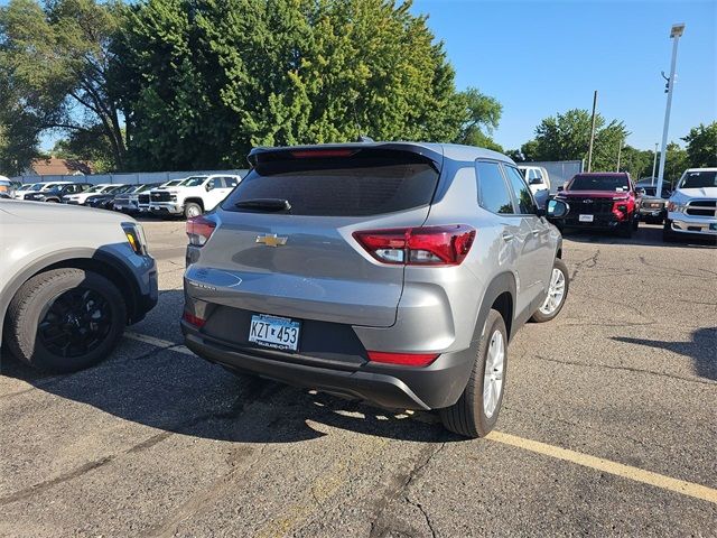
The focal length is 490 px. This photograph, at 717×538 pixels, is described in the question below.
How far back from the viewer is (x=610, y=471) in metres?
2.71

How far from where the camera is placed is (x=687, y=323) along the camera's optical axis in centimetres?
554

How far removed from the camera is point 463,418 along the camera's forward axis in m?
2.85

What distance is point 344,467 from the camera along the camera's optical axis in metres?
2.73

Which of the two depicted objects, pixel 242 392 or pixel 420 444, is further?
pixel 242 392

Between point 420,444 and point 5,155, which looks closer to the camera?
point 420,444

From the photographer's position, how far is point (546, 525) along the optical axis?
229 centimetres

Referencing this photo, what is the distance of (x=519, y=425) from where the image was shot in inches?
127

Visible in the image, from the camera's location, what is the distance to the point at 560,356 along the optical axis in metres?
4.48

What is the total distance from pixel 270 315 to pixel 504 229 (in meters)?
1.60

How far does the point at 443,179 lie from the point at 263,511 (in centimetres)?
194

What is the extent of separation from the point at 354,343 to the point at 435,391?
478 millimetres

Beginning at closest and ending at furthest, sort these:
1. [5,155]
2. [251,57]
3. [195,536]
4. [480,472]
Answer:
[195,536]
[480,472]
[251,57]
[5,155]

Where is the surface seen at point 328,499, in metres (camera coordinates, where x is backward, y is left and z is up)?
(-2.47, 0.15, -1.15)

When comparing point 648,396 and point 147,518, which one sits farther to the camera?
point 648,396

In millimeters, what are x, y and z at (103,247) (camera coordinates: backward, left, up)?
(-4125, 2129, 183)

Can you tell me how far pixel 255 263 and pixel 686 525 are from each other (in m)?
2.49

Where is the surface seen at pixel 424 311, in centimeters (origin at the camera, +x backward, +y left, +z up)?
(-244, -32, -21)

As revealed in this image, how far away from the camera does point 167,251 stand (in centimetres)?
1087

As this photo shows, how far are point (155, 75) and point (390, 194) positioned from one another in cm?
3183

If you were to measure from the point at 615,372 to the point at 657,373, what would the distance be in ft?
1.07

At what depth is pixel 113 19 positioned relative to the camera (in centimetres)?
3934

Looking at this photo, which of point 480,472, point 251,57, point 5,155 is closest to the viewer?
point 480,472
